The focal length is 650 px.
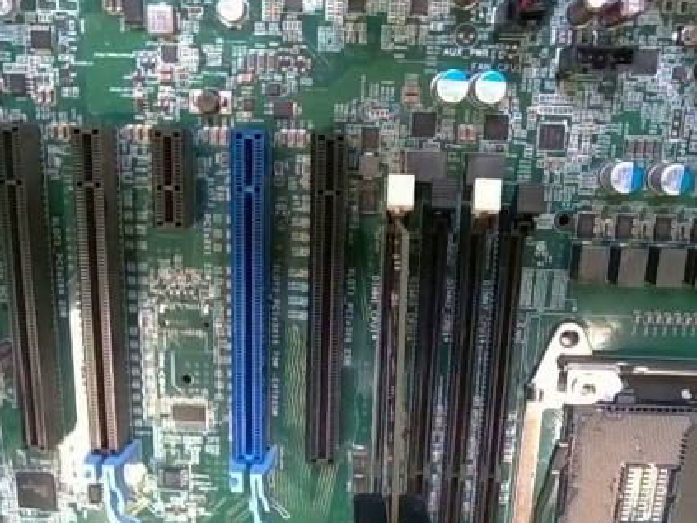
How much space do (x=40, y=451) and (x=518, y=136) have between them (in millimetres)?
164

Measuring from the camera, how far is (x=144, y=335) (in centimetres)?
18.3

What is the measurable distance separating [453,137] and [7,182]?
0.12m

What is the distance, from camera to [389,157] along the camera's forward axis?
17.4 cm

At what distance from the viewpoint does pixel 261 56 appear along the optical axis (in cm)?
17.0

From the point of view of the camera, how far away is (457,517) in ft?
0.61

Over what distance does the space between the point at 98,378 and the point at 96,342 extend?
0.034 feet

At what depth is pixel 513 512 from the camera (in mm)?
187

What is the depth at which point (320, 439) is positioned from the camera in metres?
0.18

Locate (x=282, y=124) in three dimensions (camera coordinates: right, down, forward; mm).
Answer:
(-17, -36, 173)

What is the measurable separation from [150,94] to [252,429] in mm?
94

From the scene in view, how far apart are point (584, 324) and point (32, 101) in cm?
16.0

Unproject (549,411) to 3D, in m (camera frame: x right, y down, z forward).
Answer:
(0.057, 0.043, 0.182)

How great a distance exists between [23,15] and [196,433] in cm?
12.1

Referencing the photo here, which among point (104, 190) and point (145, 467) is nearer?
point (104, 190)

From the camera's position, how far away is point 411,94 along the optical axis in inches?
6.72

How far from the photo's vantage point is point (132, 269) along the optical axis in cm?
18.0

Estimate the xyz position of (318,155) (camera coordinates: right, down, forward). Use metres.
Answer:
(-0.007, -0.026, 0.164)

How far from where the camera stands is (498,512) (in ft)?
0.62
